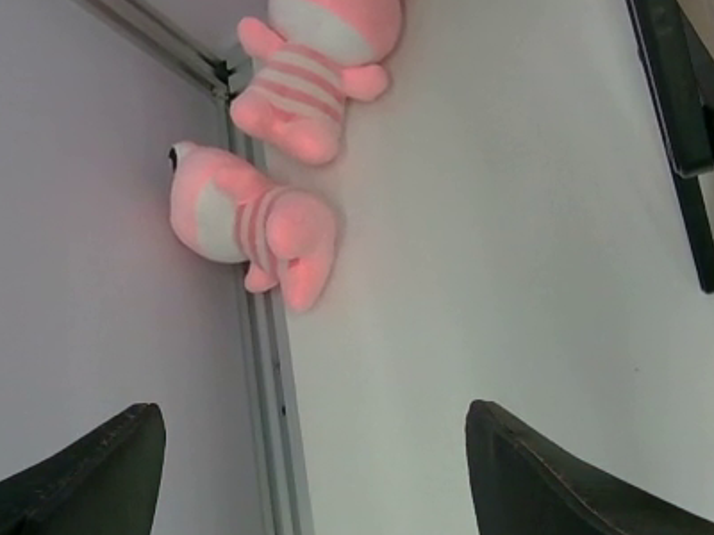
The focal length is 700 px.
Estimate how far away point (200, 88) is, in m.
0.744
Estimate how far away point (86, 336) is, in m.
0.526
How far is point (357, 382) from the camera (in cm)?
57.6
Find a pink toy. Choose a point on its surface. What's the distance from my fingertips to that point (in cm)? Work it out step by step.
Where the fingertips would meet: pixel (311, 421), depth ≈ 14.9 cm
Pink toy: pixel (336, 16), depth ≈ 57.1 cm
Forward = object depth − fingertip depth = 57.1 − 14.9 = 42.2 cm
Right of the fingertips ≈ 2.3 cm
Down from the fingertips ≈ -27.8 cm
Distance = √(forward² + right² + down²) = √(42.2² + 2.3² + (-27.8)²) = 50.6 cm
